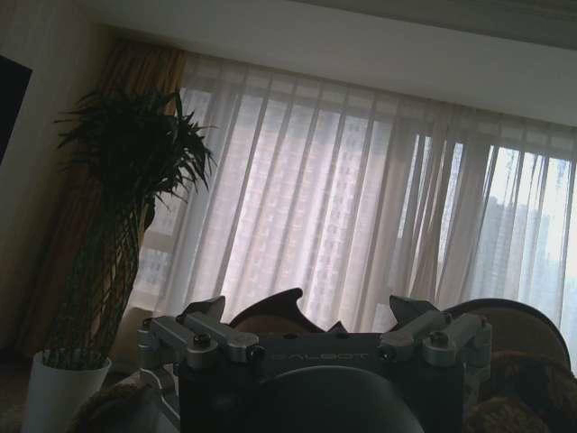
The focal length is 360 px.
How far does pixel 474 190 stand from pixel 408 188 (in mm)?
456

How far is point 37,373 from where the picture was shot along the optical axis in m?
1.509

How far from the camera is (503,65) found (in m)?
1.791

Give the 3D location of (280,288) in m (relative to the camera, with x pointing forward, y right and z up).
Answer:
(2.346, -0.065, -0.442)

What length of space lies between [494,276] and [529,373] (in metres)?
1.027

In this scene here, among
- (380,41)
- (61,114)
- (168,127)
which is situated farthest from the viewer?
(61,114)

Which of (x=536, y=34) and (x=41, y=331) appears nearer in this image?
(x=536, y=34)

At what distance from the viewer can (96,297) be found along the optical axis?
1697 millimetres

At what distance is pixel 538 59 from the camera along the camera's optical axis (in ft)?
5.543

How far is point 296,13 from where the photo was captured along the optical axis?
175.9cm

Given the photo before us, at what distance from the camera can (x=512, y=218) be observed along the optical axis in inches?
93.92

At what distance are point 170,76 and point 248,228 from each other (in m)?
1.189

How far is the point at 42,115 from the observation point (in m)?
2.050

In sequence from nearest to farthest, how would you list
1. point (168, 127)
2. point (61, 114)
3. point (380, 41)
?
point (168, 127) → point (380, 41) → point (61, 114)

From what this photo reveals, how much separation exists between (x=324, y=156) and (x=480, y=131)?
3.656 feet

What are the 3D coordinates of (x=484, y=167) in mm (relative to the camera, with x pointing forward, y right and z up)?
(2440, 1339, 373)

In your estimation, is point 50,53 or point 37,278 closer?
point 50,53

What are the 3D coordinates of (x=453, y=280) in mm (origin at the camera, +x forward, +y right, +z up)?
(2345, 1082, -390)

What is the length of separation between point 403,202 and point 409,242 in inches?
10.67

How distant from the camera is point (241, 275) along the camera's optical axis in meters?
2.380

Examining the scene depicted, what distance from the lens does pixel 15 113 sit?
1.634 metres

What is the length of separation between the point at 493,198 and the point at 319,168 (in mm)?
1204

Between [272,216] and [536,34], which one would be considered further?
[272,216]
